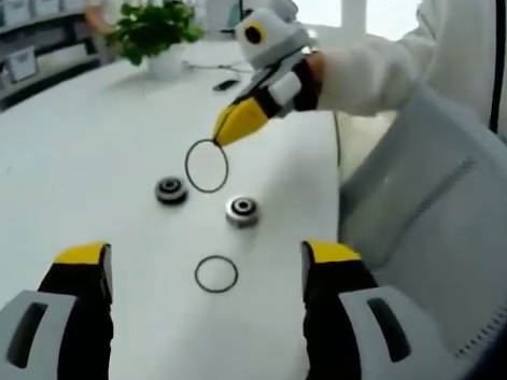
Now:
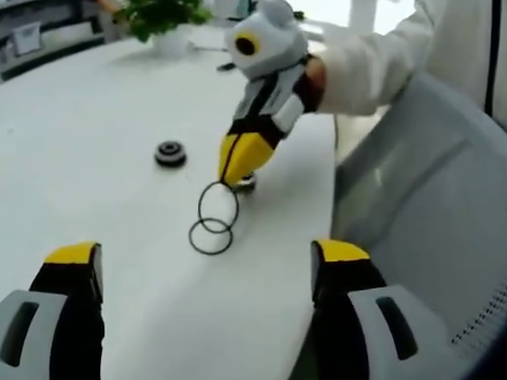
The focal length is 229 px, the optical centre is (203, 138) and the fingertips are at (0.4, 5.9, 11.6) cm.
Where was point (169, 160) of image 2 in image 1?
[170, 198]
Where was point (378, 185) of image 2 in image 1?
[383, 205]
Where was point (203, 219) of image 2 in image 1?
[208, 257]
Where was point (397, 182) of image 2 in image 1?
[402, 203]
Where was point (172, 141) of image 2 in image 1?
[172, 177]
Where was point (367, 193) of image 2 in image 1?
[372, 211]
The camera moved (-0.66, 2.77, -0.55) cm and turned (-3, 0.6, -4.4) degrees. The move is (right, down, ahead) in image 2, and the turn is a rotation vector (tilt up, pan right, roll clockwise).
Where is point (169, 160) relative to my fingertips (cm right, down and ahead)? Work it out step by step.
In image 1: (170, 198)
Lens distortion: small
Corrected for the turn = (170, 198) rotated by (3, -0.6, 4.4) degrees = (164, 183)
Shift in y = 183 - 160 = 23 px
Pixels from centre = 183 - 138 = 45 px
Depth = (focal length · move down - pixels from centre · move ahead) / shift = (229 · 2.77 - 45 · (-0.55)) / 23 = (634.33 - (-24.75)) / 23 = 659.08 / 23 = 28.7 cm
Right of the camera = (x - centre x) · depth / focal length = (169 - 203) · 28.7 / 229 = -4.3 cm
Down from the camera = (y - centre y) · depth / focal length = (160 - 138) · 28.7 / 229 = 2.8 cm
Offset = (right, down, depth) - fingertips = (-4.3, 2.8, 28.7) - (0.4, 5.9, 11.6) = (-4.7, -3.1, 17.1) cm
Between the fingers? no
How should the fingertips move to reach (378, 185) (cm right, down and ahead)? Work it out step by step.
In image 1: (383, 205)
Lens distortion: too large to triangulate
Depth by eye ≈ 21.5 cm
Right of the camera ≈ 21.3 cm
Down from the camera ≈ 5.7 cm
Offset = (right, down, depth) - fingertips = (21.3, 5.7, 21.5) - (0.4, 5.9, 11.6) = (20.9, -0.2, 9.9) cm
Between the fingers? no
